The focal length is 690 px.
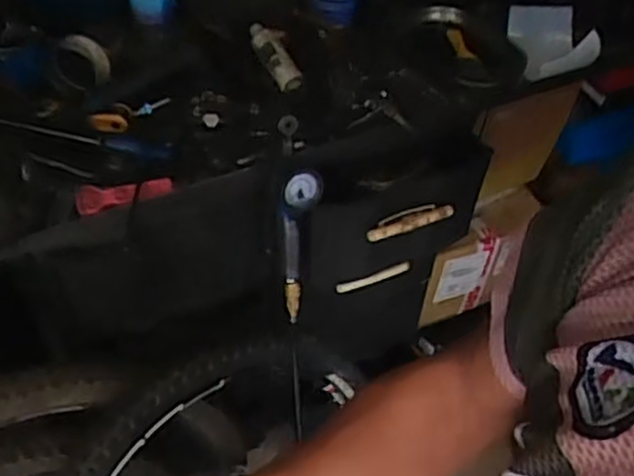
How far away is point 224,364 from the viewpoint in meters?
1.005

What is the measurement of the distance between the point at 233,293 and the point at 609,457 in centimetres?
83.6

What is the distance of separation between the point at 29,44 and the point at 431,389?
0.744 meters

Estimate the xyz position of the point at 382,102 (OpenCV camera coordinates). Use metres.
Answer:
(0.094, -0.194, 0.994)

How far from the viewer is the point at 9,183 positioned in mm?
839

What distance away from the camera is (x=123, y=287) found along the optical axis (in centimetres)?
96.7

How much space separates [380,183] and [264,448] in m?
0.714

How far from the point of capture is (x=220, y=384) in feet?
3.376

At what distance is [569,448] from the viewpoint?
10.95 inches

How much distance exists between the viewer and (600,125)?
1.372 meters

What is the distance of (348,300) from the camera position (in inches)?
47.78

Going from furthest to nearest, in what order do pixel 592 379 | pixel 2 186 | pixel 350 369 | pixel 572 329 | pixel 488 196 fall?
pixel 488 196 → pixel 350 369 → pixel 2 186 → pixel 572 329 → pixel 592 379

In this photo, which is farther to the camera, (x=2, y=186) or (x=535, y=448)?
(x=2, y=186)

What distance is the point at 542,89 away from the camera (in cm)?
106.0

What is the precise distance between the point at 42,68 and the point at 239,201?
0.331 metres

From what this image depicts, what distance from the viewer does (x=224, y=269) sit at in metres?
1.016

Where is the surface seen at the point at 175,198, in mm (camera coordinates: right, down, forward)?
(-178, -50, 865)

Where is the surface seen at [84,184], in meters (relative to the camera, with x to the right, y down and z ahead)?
(-0.303, -0.070, 0.896)

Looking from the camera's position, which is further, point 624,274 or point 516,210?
point 516,210

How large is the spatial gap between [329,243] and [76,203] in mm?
339

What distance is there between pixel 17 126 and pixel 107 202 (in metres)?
0.168

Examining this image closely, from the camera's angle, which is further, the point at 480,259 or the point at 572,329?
the point at 480,259

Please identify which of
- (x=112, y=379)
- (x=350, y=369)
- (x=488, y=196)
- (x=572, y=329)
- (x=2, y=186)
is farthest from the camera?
(x=488, y=196)
